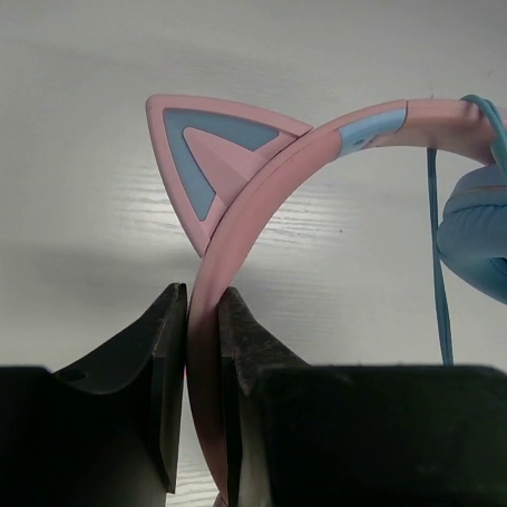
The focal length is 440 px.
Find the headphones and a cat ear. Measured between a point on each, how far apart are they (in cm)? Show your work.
Headphones: pixel (232, 158), depth ≈ 13.1 cm
Cat ear: pixel (212, 144), depth ≈ 13.1 cm
Gap across the image ≈ 0.7 cm
Depth gap = 13.1 - 13.1 = 0.0 cm
Distance = √(gap across the image² + depth gap²) = √(0.7² + 0.0²) = 0.7 cm
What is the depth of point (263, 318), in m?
0.302
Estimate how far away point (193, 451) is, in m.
0.280
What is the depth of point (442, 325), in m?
0.341
